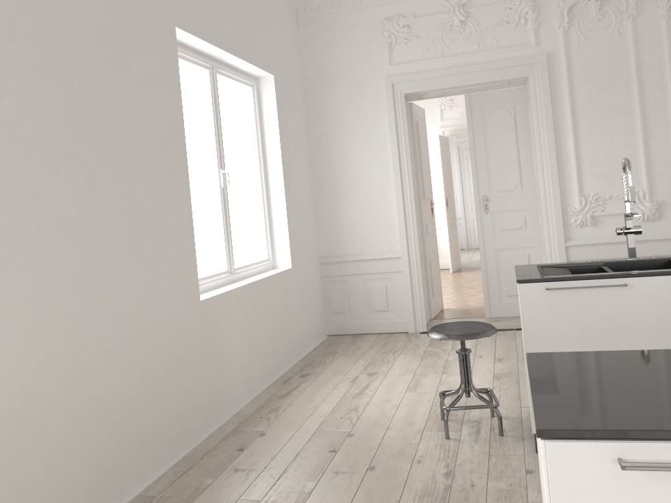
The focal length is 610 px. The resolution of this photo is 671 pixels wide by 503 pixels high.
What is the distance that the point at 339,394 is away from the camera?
4.51 metres

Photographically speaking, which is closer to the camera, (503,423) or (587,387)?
(587,387)

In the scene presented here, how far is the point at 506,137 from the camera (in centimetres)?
641

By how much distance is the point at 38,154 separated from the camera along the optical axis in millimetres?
2650

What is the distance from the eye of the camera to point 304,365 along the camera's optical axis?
17.8ft

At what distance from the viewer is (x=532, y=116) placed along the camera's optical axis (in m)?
5.80

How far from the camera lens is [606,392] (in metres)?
1.37

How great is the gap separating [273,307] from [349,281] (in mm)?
1447

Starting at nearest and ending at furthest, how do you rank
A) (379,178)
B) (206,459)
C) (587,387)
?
(587,387)
(206,459)
(379,178)

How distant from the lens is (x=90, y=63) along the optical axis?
3.01 meters

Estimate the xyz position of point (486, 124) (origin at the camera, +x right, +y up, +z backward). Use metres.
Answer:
(1.61, 1.36, -6.47)

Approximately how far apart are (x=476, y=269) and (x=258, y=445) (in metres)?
7.77

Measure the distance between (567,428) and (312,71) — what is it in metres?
5.63

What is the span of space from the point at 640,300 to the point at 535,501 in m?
1.07

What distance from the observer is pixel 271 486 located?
3135 millimetres

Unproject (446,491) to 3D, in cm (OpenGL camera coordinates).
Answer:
(51, -109, -291)

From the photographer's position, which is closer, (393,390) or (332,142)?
(393,390)

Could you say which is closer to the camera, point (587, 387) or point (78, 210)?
point (587, 387)

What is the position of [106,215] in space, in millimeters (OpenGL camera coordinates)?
(-1152, 184, -3088)

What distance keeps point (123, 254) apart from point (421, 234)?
13.4 ft

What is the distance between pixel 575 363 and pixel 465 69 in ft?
15.7

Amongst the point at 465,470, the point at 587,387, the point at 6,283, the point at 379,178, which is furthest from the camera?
the point at 379,178

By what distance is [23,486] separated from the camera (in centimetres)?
252
